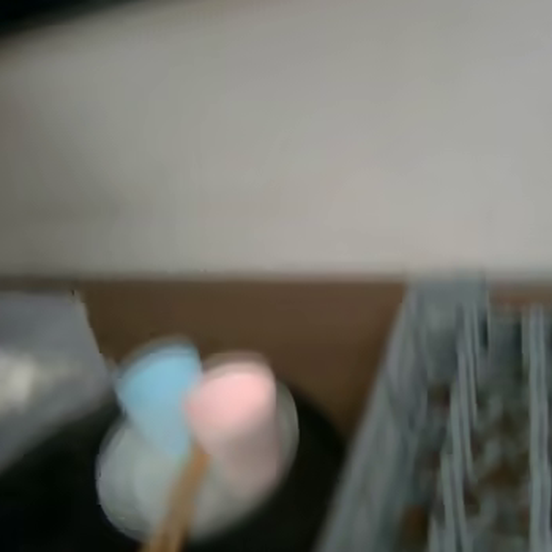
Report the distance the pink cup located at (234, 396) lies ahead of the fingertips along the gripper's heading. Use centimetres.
28.9 cm
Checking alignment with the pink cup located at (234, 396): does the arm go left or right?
left
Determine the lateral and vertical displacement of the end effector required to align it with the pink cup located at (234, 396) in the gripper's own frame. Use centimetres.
left by 7.8 cm; down by 20.3 cm
